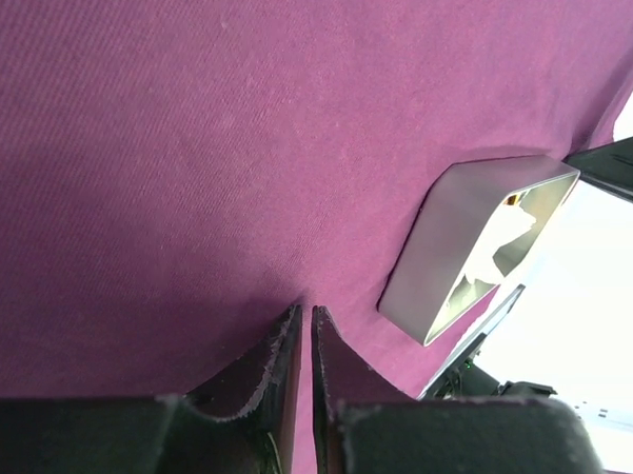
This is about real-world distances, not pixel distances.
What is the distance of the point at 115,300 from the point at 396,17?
0.309ft

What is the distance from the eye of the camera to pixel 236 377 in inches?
3.30

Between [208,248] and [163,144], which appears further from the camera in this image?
[208,248]

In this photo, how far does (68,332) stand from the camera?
82 mm

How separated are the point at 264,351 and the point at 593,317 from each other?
86.1 cm

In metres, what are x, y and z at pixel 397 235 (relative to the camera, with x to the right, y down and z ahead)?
(0.036, -0.001, 0.179)

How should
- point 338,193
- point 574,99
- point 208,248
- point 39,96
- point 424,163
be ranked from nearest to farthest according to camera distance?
point 39,96 → point 208,248 → point 338,193 → point 424,163 → point 574,99

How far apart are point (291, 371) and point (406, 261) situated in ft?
0.381

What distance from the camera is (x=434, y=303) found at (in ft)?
0.605

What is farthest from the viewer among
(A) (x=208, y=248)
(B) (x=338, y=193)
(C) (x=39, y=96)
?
(B) (x=338, y=193)

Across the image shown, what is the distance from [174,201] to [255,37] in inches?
1.40

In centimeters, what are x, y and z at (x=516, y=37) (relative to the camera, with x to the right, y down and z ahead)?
(7.9, -7.9, 16.0)

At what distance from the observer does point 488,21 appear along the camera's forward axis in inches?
5.41

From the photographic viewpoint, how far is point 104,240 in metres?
0.077

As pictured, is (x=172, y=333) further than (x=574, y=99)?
No

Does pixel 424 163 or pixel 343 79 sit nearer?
pixel 343 79

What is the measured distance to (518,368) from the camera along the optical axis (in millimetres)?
886

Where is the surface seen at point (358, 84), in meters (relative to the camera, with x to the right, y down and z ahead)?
(0.011, -0.039, 0.106)

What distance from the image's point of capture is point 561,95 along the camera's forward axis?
0.838 feet

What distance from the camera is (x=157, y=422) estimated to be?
33mm

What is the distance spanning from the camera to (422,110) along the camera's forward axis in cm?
13.7

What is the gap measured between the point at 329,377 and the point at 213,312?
0.044 m

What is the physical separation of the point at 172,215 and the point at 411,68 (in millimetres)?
81
